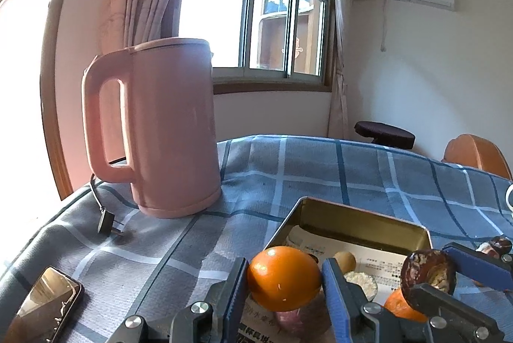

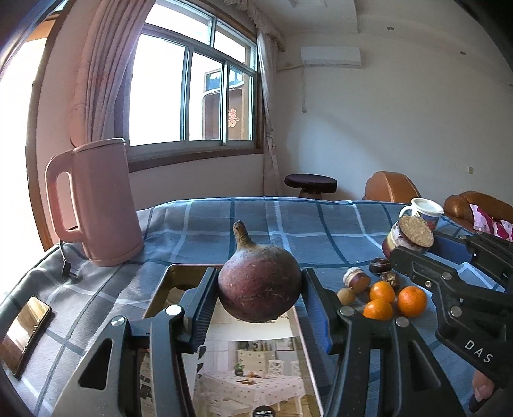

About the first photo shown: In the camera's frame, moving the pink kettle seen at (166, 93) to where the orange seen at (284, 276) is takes 0.135 metres to the right, 0.161 metres down and 0.114 metres back.
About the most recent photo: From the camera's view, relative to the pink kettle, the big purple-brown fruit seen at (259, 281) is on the right.
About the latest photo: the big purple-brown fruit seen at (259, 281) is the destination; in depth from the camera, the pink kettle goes closer
